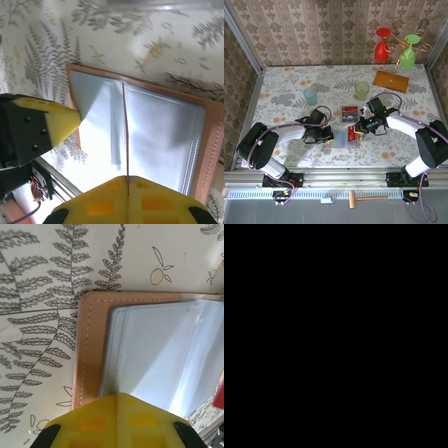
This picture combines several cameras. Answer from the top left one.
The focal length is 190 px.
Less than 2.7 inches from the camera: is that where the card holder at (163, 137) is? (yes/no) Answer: No.
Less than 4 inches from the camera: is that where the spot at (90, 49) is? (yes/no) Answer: No.
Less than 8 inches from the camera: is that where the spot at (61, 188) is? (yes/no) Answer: No.
